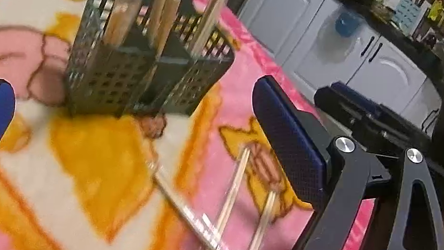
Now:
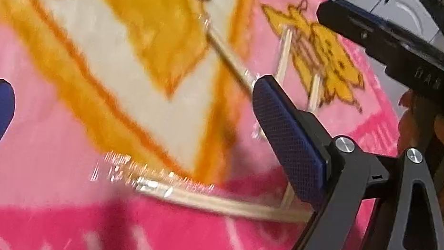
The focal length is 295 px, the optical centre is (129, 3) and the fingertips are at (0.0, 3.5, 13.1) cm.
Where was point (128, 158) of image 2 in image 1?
out of view
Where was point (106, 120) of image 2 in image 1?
out of view
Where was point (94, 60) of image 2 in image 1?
[42, 213]
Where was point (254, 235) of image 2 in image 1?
out of view
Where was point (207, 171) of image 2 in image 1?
out of view
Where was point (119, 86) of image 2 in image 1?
[64, 235]
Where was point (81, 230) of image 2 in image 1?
out of view
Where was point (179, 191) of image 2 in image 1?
out of view
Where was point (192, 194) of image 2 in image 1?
out of view
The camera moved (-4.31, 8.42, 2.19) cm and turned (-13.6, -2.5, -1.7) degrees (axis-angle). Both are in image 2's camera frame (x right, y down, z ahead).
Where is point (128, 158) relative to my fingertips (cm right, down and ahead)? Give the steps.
In image 1: out of view, so can't triangulate
Depth ≈ 16.7 cm
Right of the camera ≈ 0.0 cm
Down from the camera ≈ 9.7 cm
From the fingertips = (right, down, depth) − fingertips = (0.0, 9.7, 16.7) − (0.0, 3.5, 13.1) = (0.0, 6.2, 3.6) cm
If I closed now, would that point be between the fingertips? no
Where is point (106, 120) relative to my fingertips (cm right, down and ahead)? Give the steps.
In image 1: out of view, so can't triangulate
Depth ≈ 18.1 cm
Right of the camera ≈ -1.5 cm
Down from the camera ≈ 7.6 cm
From the fingertips = (right, down, depth) − fingertips = (-1.5, 7.6, 18.1) − (0.0, 3.5, 13.1) = (-1.5, 4.1, 5.0) cm
If I closed now, would that point be between the fingertips? no
